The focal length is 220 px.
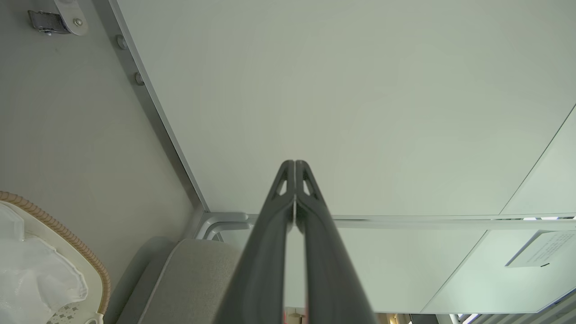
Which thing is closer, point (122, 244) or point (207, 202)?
point (122, 244)

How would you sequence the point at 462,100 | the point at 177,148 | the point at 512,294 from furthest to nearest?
the point at 512,294 > the point at 177,148 > the point at 462,100

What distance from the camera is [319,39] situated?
48.2cm

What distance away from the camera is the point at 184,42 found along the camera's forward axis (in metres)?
0.512

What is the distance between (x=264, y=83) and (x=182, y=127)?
0.294 meters

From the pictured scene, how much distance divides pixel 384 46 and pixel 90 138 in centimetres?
69.6

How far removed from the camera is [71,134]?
0.449 metres

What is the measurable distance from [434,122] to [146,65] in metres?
0.757

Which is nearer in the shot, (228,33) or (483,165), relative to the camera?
(228,33)

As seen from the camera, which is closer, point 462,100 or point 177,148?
point 462,100

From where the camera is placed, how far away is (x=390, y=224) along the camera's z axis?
0.818 metres

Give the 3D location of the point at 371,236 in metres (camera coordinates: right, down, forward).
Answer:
(0.335, 0.335, 0.884)

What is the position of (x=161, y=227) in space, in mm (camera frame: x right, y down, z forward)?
(-426, 248, 727)

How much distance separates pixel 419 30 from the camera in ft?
1.464

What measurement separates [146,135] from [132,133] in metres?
0.052

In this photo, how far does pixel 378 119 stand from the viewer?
57.9 cm

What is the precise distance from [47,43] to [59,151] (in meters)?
0.213

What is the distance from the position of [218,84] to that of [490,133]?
2.373 ft

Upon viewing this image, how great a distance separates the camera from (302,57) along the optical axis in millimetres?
509

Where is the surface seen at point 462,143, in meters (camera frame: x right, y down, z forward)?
(0.477, -0.028, 0.588)

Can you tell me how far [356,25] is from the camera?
0.456m

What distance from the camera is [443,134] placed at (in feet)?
1.904

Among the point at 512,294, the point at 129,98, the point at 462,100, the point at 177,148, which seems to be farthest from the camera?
the point at 512,294
